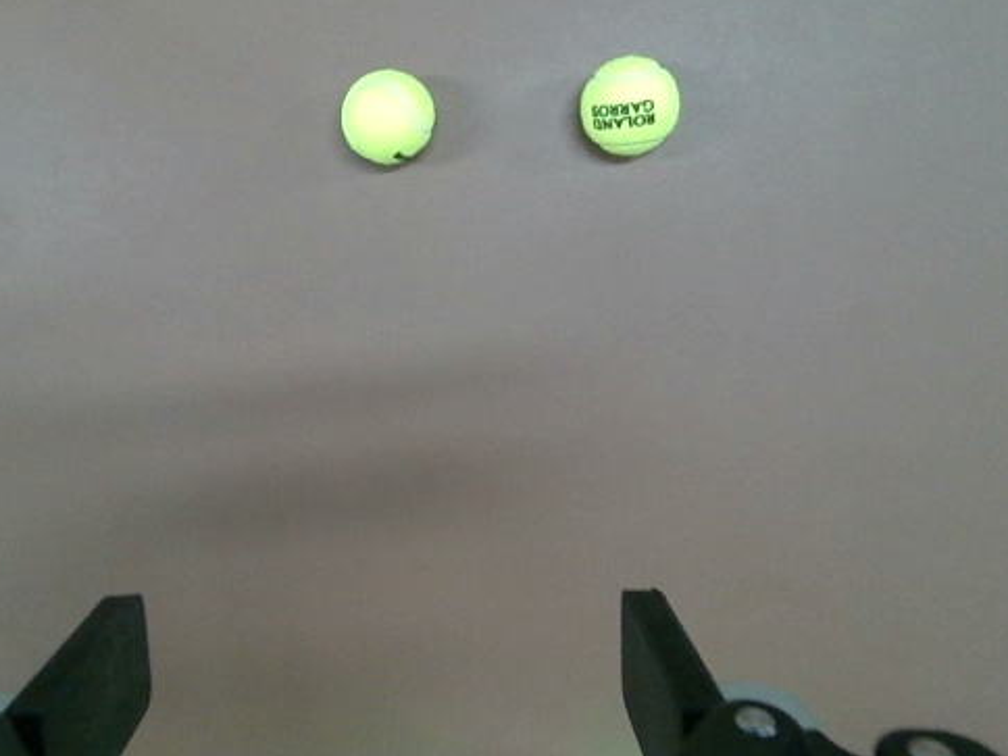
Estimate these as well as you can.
<question>Not the length, the width: how wide is the ball @ (388, 105)?</question>
<answer>6.7 cm</answer>
<question>how far away is the ball @ (388, 105) from the camera in this shot</question>
<answer>56.1 cm</answer>
